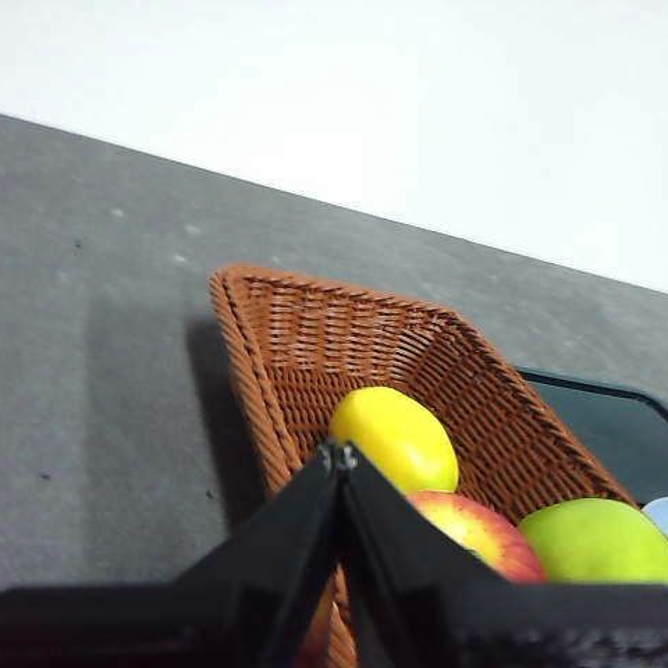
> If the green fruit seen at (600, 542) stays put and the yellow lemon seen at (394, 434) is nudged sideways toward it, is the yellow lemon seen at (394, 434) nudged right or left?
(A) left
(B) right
(B)
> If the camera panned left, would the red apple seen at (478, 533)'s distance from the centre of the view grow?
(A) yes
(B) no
(A)
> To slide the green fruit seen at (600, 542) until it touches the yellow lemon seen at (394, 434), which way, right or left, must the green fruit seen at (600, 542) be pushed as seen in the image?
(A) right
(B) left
(B)
